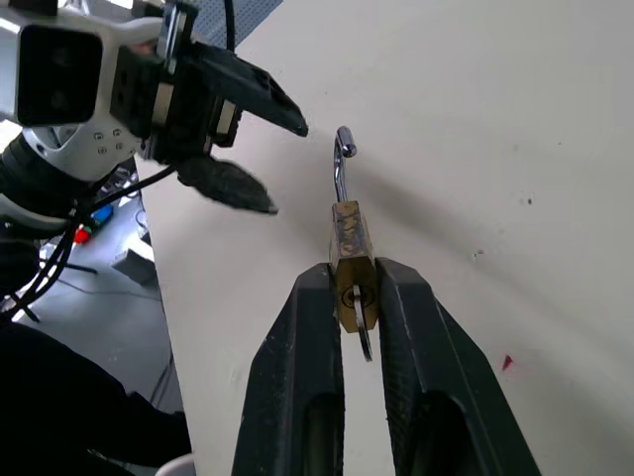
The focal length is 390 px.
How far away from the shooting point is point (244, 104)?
16.7 cm

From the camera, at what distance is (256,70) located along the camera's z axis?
0.166m

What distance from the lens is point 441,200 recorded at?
219 millimetres

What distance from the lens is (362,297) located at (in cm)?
9.3

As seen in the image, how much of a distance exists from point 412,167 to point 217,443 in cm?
20.0

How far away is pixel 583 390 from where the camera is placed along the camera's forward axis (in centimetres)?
13.5

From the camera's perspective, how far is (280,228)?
287 mm

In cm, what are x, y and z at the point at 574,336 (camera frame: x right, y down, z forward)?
(9.9, 3.7, 14.7)

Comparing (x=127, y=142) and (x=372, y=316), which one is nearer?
(x=372, y=316)

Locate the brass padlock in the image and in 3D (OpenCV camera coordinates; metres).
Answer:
(352,266), at (0.009, 0.007, 0.092)

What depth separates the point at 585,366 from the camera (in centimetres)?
13.9

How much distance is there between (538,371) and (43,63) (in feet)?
0.732

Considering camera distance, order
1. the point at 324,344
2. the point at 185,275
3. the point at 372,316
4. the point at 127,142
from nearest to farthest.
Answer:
the point at 324,344, the point at 372,316, the point at 127,142, the point at 185,275

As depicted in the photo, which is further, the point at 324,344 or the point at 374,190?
the point at 374,190

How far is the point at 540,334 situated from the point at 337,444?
0.125 metres

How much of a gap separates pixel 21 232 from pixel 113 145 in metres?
0.109

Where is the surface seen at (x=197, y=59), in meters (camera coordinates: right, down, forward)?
(-0.051, -0.080, 0.173)

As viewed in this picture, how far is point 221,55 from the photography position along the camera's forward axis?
0.578 feet
